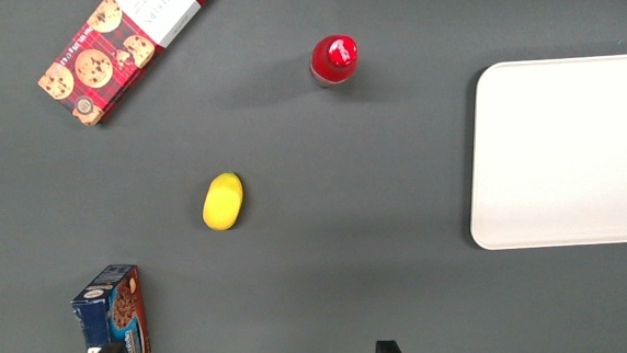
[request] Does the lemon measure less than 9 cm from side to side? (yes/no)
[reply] Yes
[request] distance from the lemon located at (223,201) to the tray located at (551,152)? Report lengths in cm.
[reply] That's roughly 47.0 cm.
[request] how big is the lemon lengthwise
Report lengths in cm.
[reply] 8.4 cm.
